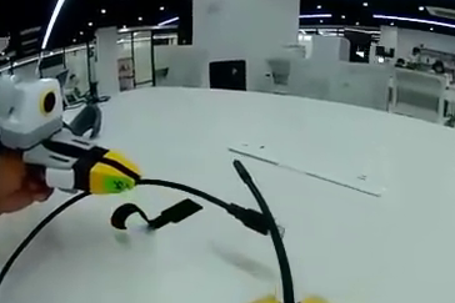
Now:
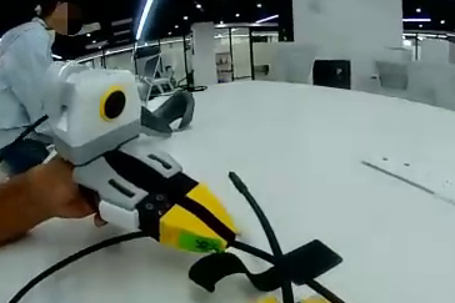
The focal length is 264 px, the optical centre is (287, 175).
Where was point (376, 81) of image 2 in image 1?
[270, 79]
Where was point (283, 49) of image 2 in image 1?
[181, 52]
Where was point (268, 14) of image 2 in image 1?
[169, 16]
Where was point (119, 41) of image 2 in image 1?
[26, 52]
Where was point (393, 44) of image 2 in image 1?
[288, 41]
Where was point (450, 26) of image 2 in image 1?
[351, 21]
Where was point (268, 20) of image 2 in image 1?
[169, 22]
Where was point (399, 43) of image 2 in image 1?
[294, 40]
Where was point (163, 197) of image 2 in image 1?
moved
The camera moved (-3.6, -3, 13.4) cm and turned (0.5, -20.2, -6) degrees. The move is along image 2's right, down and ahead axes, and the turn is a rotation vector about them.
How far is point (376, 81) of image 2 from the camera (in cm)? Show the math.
In image 1: (270, 79)
Lens distortion: too large to triangulate
Depth by eye ≈ 267.3 cm
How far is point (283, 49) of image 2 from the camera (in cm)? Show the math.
In image 1: (181, 52)
Lens distortion: too large to triangulate
Depth by eye ≈ 165.8 cm
